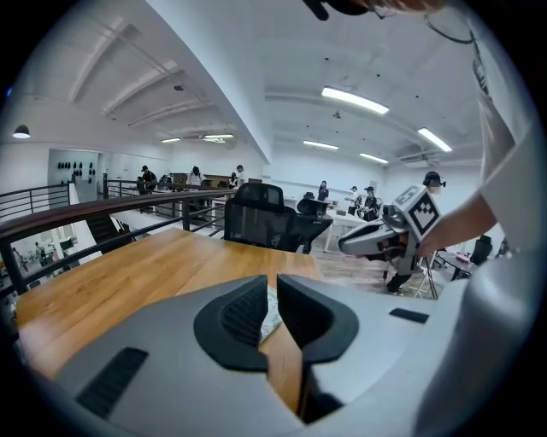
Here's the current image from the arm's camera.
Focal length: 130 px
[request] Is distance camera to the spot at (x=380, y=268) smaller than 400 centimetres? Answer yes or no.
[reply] Yes.
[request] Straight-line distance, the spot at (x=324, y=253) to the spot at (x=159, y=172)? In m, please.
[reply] Roughly 7.387 metres.
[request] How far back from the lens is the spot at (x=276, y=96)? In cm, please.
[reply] Roughly 248.6 centimetres.
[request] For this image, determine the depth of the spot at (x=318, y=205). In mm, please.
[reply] Roughly 1157 millimetres.
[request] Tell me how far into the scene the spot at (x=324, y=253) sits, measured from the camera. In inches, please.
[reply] Roughly 98.7 inches.
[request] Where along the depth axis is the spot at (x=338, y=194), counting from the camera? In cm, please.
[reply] Roughly 525.1 centimetres.
